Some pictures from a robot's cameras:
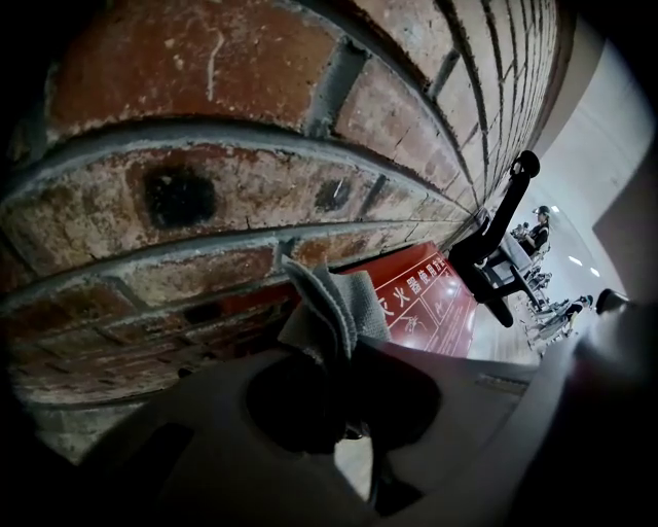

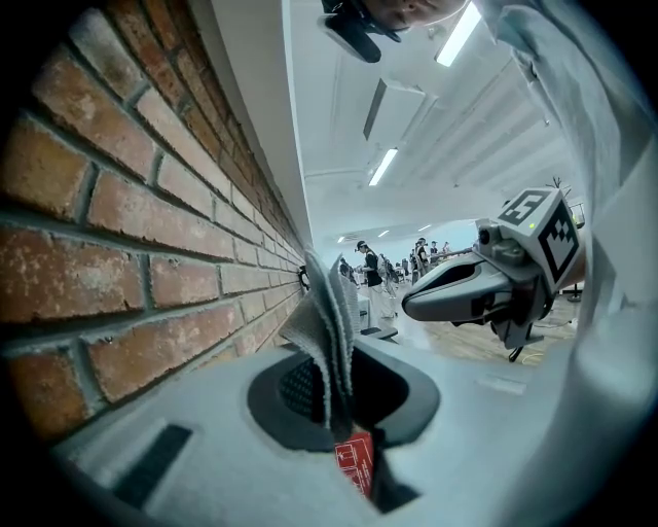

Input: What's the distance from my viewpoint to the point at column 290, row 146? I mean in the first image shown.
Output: 6.1 centimeters
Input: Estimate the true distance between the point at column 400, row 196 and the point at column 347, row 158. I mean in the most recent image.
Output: 199.1 centimeters
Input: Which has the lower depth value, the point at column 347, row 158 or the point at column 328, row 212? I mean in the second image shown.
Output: the point at column 347, row 158
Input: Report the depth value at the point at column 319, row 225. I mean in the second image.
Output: 396.4 centimeters
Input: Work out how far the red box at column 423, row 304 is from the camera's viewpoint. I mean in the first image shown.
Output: 18.0 centimeters
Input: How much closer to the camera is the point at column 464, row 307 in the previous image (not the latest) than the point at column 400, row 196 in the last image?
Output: 367.8 centimeters
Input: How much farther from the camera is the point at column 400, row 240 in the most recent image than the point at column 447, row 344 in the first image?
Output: 460.0 centimeters
